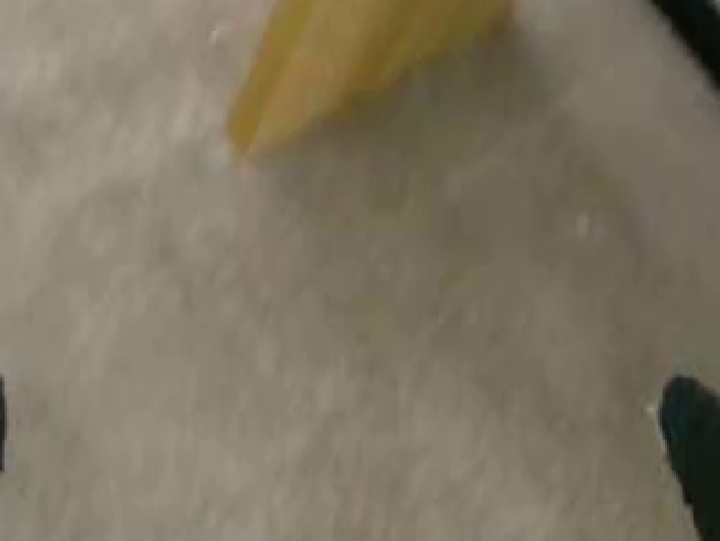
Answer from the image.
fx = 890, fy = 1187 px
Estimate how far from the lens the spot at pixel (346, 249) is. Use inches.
approx. 25 inches
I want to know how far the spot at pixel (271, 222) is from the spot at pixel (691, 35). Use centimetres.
approx. 63 centimetres
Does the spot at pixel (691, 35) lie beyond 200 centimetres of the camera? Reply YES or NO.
NO
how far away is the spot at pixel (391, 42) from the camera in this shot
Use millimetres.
approx. 686 millimetres
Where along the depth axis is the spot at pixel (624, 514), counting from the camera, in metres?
approx. 0.65 metres
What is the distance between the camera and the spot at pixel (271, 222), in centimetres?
approx. 62 centimetres
